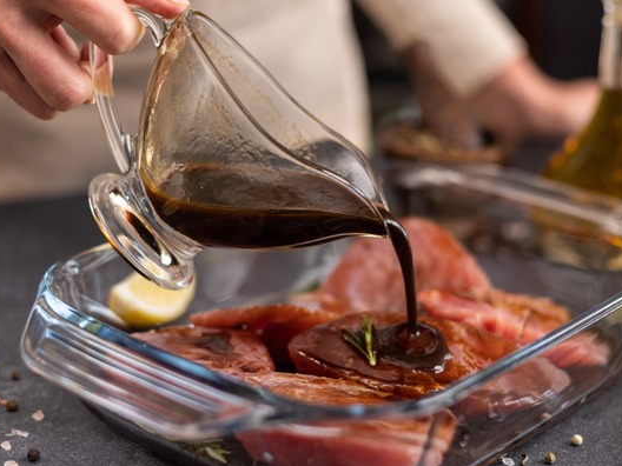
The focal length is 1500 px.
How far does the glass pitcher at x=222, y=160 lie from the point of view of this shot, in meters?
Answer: approximately 0.723 meters
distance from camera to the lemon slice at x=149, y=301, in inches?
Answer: approximately 32.3 inches
